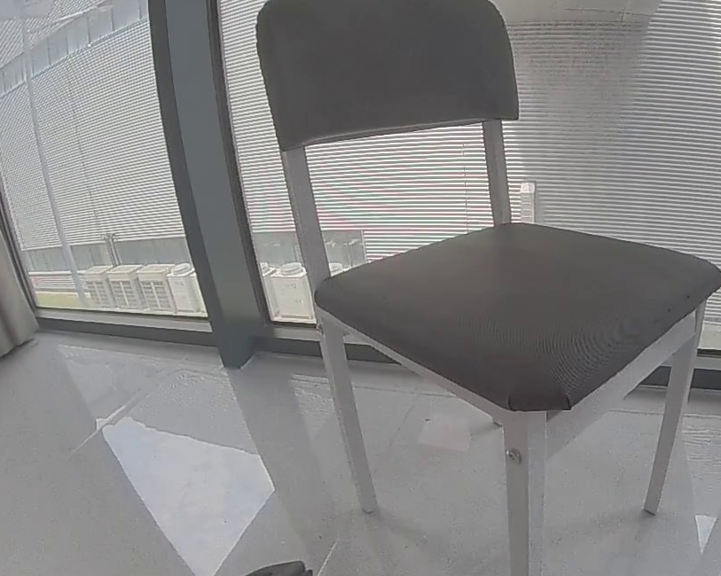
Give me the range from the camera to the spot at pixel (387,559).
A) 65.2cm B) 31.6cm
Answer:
A)
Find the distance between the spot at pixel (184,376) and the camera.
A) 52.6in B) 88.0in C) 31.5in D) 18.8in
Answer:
A)
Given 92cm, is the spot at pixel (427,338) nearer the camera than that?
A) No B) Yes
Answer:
B)
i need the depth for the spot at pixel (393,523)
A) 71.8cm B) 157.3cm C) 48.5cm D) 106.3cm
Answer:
A)
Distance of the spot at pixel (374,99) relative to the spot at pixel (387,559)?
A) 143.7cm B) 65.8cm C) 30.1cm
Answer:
B)
